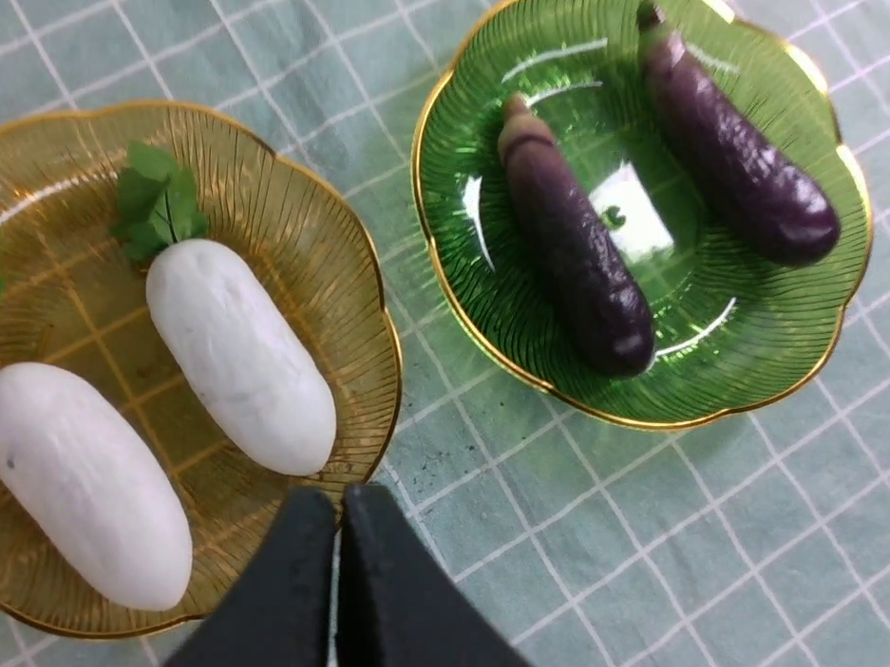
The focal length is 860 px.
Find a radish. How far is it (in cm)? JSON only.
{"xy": [71, 459], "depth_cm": 36.9}
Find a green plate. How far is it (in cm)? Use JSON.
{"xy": [750, 314], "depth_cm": 47.6}
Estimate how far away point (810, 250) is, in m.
0.452
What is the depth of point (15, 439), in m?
0.370
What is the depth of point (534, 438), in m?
0.448
